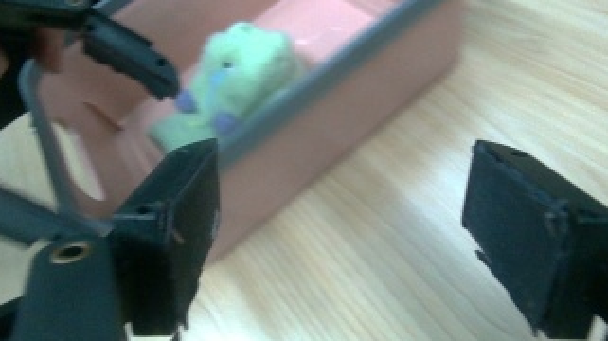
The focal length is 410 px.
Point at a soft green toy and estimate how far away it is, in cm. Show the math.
Location: (247, 74)
Edges: (155, 141), (280, 34)
Span in the image = sqrt((280 - 155)**2 + (141 - 34)**2) = 165 px
True span ~ 11.0 cm
Distance = focal length * true span / span in the image = 410 * 11.0 / 165 = 27.3 cm
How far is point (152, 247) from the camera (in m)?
0.07
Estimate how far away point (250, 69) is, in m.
0.26
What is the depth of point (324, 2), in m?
0.36
